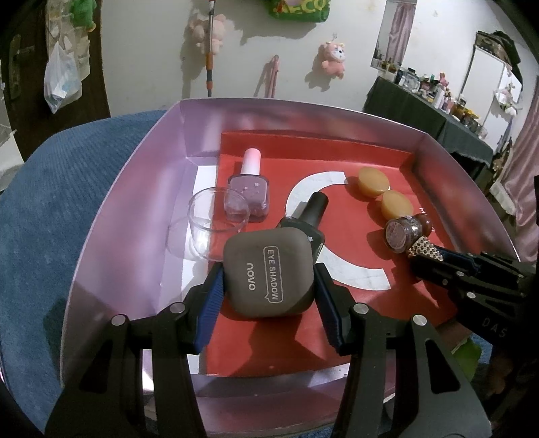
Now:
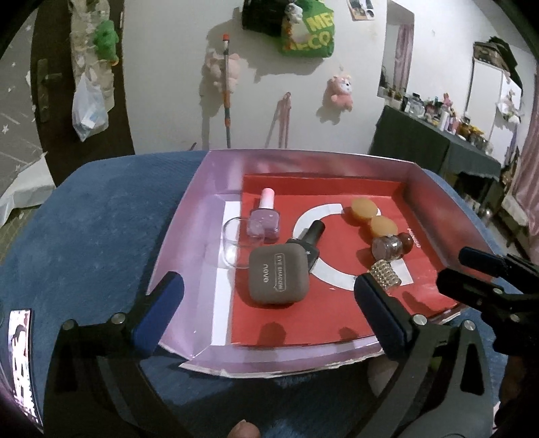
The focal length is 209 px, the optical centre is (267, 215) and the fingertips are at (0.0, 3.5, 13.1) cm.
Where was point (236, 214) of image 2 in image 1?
[210, 183]
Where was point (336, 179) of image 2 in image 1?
[338, 141]
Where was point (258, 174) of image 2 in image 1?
[241, 131]
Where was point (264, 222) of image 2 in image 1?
[248, 194]
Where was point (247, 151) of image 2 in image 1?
[227, 102]
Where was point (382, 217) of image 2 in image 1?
[395, 193]
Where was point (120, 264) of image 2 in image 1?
[69, 256]
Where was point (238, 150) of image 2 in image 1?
[216, 100]
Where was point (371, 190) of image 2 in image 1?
[377, 159]
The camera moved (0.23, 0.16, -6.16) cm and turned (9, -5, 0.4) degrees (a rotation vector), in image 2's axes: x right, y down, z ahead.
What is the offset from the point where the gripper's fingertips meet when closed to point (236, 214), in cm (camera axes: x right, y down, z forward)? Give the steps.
Same point in image 1: (210, 183)
Lens distortion: small
Corrected for the turn = (210, 183) rotated by (-9, 5, -0.4) degrees = (230, 217)
Disparity in x = 230 - 236 = -6 px, too small to triangulate
Depth by eye ≈ 25.9 cm
Right of the camera = (x - centre x) * depth / focal length = (236 - 267) * 25.9 / 209 = -3.8 cm
Down from the camera = (y - centre y) * depth / focal length = (214 - 215) * 25.9 / 209 = -0.1 cm
Offset = (right, down, depth) - fingertips = (-3.8, -0.1, 25.9) - (0.0, 3.5, 13.1) = (-3.8, -3.6, 12.8) cm
If I closed now, would that point be between the fingertips? no
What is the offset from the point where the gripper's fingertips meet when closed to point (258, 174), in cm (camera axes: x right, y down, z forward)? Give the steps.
Same point in image 1: (241, 131)
Lens distortion: small
Corrected for the turn = (241, 131) rotated by (-9, 5, -0.4) degrees = (260, 168)
Disparity in y = 168 - 174 = -6 px, too small to triangulate
Depth by eye ≈ 27.4 cm
Right of the camera = (x - centre x) * depth / focal length = (258 - 267) * 27.4 / 209 = -1.2 cm
Down from the camera = (y - centre y) * depth / focal length = (174 - 215) * 27.4 / 209 = -5.4 cm
Offset = (right, down, depth) - fingertips = (-1.2, -5.4, 27.4) - (0.0, 3.5, 13.1) = (-1.2, -8.9, 14.3) cm
If I closed now, would that point be between the fingertips? no
